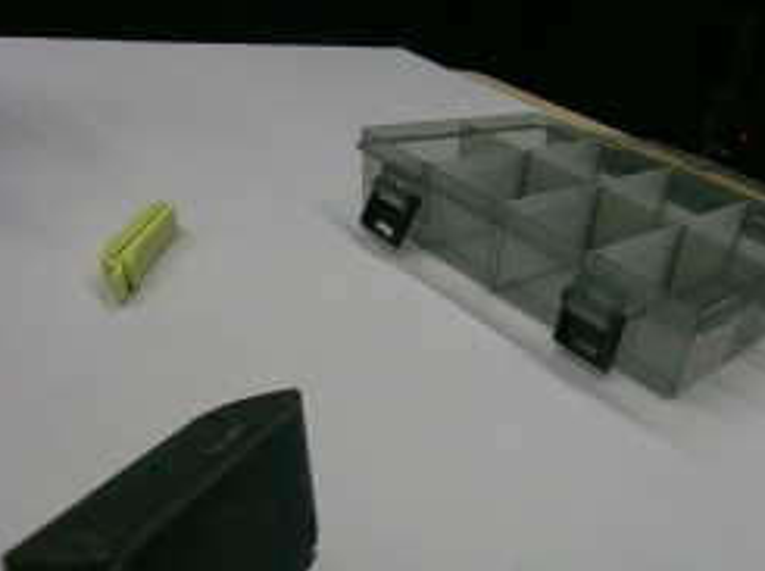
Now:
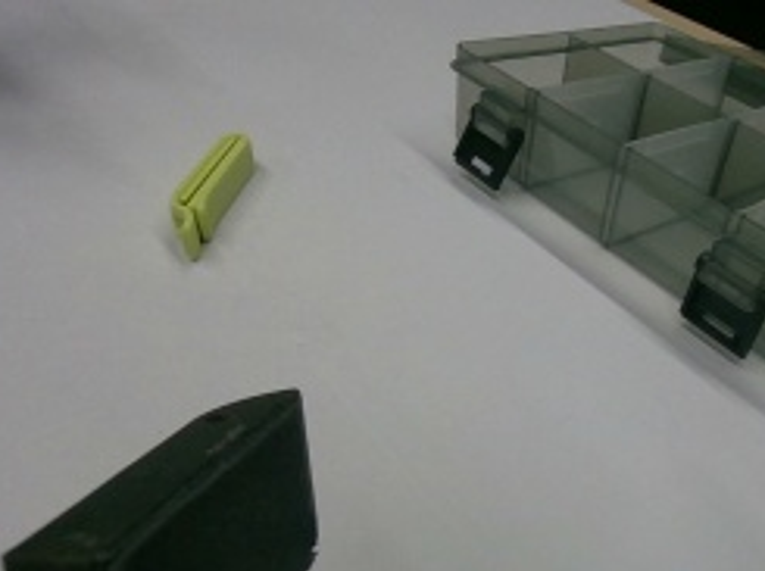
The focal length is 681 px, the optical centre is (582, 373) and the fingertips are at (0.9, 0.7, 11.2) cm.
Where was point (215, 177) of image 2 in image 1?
[143, 236]
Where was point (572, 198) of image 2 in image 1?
[465, 253]
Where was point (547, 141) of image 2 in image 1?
[441, 206]
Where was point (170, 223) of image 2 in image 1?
[100, 274]
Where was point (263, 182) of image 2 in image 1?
[186, 243]
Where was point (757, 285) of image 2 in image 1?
[610, 308]
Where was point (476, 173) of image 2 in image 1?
[380, 234]
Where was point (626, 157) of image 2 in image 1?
[504, 214]
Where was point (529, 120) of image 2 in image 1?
[424, 188]
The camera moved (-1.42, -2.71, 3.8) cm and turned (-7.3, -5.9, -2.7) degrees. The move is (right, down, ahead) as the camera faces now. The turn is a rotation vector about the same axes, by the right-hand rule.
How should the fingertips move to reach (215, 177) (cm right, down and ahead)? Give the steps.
Match in image 1: (143, 236)
Lens distortion: small
Without the rotation = (143, 236) rotated by (7.3, 5.9, 2.7) degrees = (232, 135)
Shift in y = 135 - 177 = -42 px
Pixels from centre = 135 - 373 = -238 px
Depth = (focal length × move down - pixels from centre × move ahead) / shift = (681 × (-2.71) - (-238) × 3.8) / (-42) = (-1845.51 - (-904.4)) / (-42) = -941.11 / (-42) = 22.4 cm
Right of the camera = (x - centre x) × depth / focal length = (215 - 582) × 22.4 / 681 = -12.1 cm
Down from the camera = (y - centre y) × depth / focal length = (177 - 373) × 22.4 / 681 = -6.4 cm
From the fingertips = (right, down, depth) - fingertips = (-12.1, -6.4, 22.4) - (0.9, 0.7, 11.2) = (-13.0, -7.1, 11.2) cm
Would the fingertips close on that exact spot? no
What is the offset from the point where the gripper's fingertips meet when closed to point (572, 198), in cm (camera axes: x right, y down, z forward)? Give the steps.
Match in image 1: (465, 253)
Lens distortion: small
Without the rotation = (465, 253) rotated by (7.3, 5.9, 2.7) degrees = (542, 159)
Shift in y = 159 - 198 = -39 px
Pixels from centre = 159 - 373 = -214 px
Depth = (focal length × move down - pixels from centre × move ahead) / shift = (681 × (-2.71) - (-214) × 3.8) / (-39) = (-1845.51 - (-813.2)) / (-39) = -1032.31 / (-39) = 26.5 cm
Right of the camera = (x - centre x) × depth / focal length = (572 - 582) × 26.5 / 681 = -0.4 cm
Down from the camera = (y - centre y) × depth / focal length = (198 - 373) × 26.5 / 681 = -6.8 cm
From the fingertips = (right, down, depth) - fingertips = (-0.4, -6.8, 26.5) - (0.9, 0.7, 11.2) = (-1.3, -7.5, 15.3) cm
Would the fingertips close on that exact spot? no
